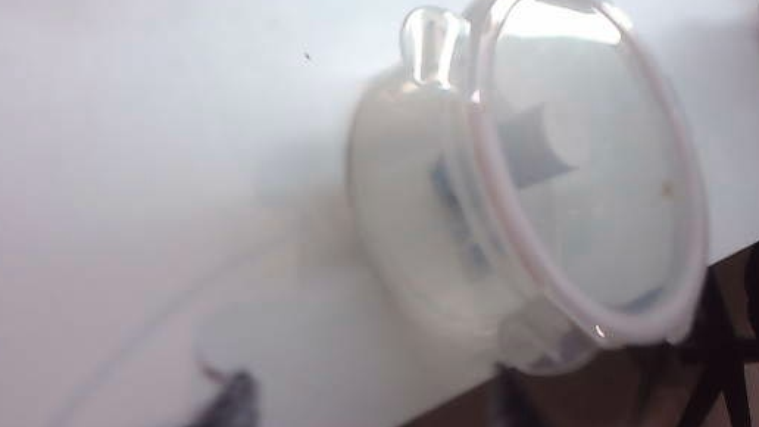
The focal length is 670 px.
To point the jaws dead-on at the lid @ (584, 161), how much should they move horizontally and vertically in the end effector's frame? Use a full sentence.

The sideways and vertical offset from the gripper's axis to the lid @ (584, 161) is 7.1 centimeters right and 7.4 centimeters down.

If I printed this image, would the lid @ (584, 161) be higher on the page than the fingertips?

Yes.

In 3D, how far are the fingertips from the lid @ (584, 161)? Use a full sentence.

The lid @ (584, 161) is located 20.9 centimeters from the end effector's fingertips.

